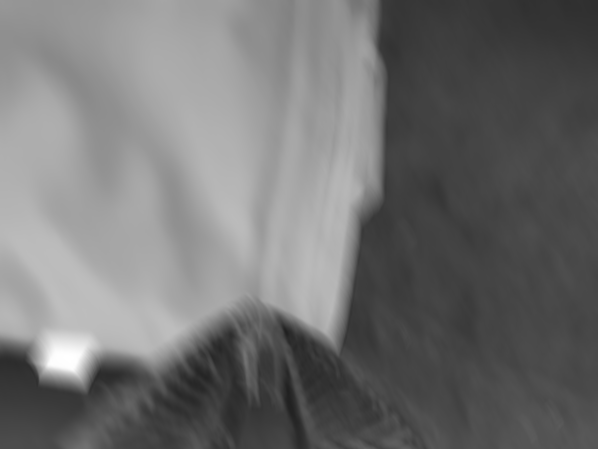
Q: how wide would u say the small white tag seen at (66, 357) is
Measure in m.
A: 0.021 m.
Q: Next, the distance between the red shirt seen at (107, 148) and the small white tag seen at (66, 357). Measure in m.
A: 0.082 m.
